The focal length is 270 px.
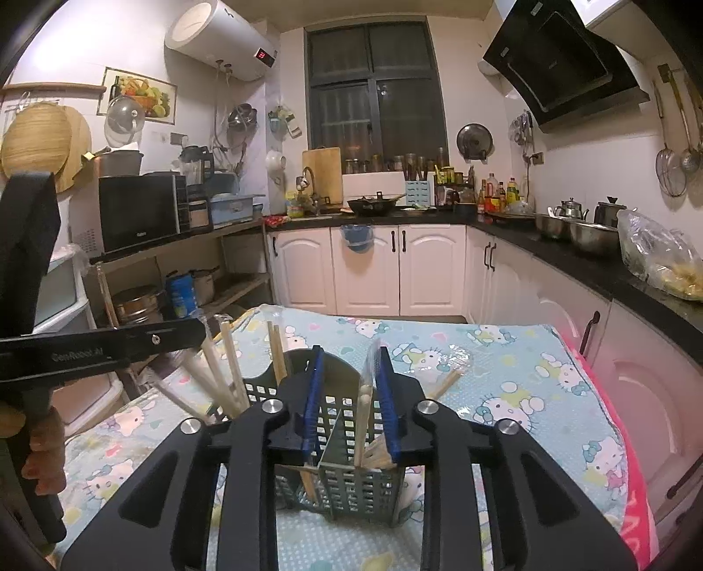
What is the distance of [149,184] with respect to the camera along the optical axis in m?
0.75

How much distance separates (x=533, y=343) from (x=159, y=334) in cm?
59.3

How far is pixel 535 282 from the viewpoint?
66.4 cm

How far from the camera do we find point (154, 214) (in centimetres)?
79.7

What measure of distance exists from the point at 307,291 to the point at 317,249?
0.29m

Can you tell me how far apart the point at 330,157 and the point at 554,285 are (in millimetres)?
1842

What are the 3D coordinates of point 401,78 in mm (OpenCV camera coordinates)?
(440, -1762, 1726)

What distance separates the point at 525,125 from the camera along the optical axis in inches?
50.77

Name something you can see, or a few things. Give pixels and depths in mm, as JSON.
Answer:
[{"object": "dark slotted utensil holder", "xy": [342, 412], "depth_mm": 229}]

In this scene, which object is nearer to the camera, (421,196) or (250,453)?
(250,453)

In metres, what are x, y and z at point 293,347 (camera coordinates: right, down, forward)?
(-0.113, 0.117, 0.527)

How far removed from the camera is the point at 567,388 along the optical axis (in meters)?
0.31

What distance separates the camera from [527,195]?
135.3 centimetres

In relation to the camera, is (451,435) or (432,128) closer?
(451,435)

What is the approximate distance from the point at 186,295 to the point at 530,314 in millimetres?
1266

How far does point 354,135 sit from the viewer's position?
6.567 ft

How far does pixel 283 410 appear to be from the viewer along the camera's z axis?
7.4 cm

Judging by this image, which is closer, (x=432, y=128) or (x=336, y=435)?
(x=336, y=435)
